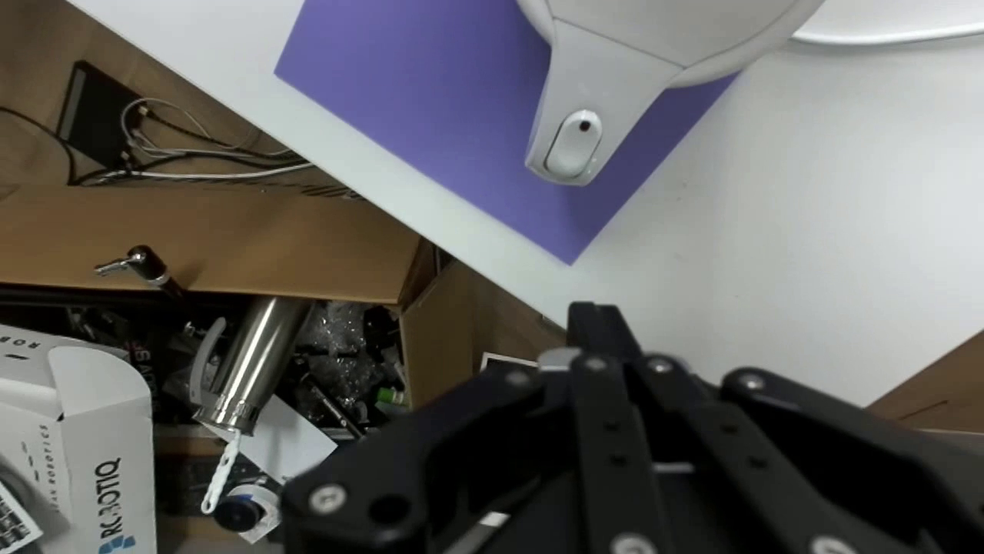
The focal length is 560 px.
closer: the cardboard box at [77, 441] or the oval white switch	The oval white switch
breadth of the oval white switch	1.6 centimetres
